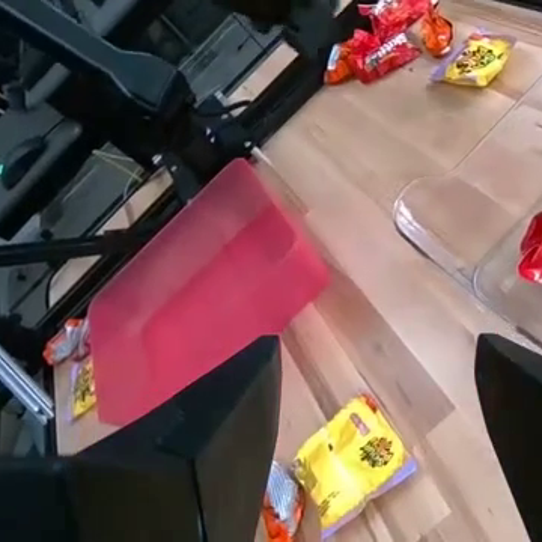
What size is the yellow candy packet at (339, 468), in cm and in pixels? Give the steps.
Real size ~ 7.6 cm
Opposite edges: (308, 492), (391, 430)
Apparent size = sqrt((391 - 308)**2 + (492 - 430)**2) = 104 px
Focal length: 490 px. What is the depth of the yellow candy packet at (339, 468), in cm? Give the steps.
Depth = focal length * real size / apparent size = 490 * 7.6 / 104 = 35.8 cm
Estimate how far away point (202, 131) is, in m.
0.630
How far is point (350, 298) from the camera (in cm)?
44.2
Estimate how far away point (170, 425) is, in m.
0.065
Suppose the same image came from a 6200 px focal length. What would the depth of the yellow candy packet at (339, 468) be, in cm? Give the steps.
Depth = focal length * real size / apparent size = 6200 * 7.6 / 104 = 453.1 cm
